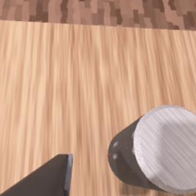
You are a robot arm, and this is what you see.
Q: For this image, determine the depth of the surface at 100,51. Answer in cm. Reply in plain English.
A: The surface at 100,51 appears at a camera distance of 31.4 cm.
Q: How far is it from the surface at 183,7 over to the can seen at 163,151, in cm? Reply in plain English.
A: The distance from the surface at 183,7 to the can seen at 163,151 is 153.1 cm.
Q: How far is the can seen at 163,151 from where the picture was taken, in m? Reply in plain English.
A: The z-distance from the camera to the can seen at 163,151 is 0.157 m.
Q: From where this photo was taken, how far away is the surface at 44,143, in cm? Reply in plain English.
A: Along the camera's viewing axis, the surface at 44,143 is 24.8 cm out.
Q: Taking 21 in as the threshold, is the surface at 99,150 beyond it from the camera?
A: No.
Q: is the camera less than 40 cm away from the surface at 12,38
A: Yes.
